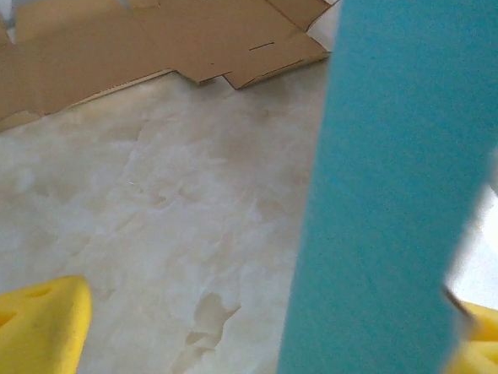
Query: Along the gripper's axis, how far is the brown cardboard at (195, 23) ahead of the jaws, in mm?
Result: roughly 429 millimetres
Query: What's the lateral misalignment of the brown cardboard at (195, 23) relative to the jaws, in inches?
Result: left: 1.6 inches
